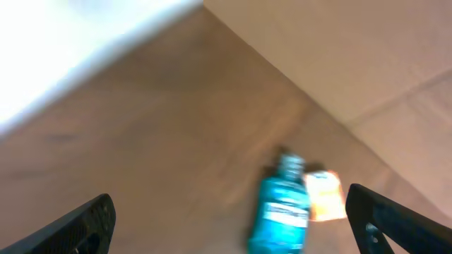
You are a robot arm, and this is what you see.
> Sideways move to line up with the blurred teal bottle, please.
Right by 8.7 centimeters.
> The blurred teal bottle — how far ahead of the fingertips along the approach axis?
19.0 centimeters.
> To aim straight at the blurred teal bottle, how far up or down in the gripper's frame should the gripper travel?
Down by 19.3 centimeters.
